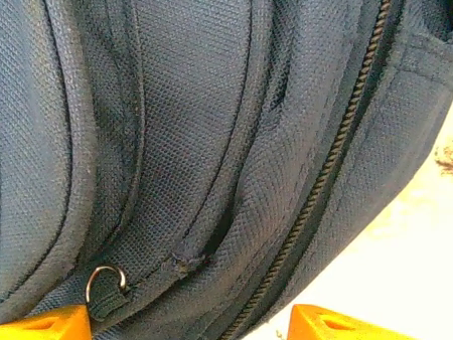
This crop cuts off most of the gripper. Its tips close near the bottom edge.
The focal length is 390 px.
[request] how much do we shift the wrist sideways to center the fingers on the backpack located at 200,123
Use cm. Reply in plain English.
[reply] About 0.1cm to the right.
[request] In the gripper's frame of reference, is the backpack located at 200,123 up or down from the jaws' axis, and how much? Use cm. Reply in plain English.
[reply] Move 4.6cm up.
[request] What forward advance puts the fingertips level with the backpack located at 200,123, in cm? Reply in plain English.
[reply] The backpack located at 200,123: 1.8cm.
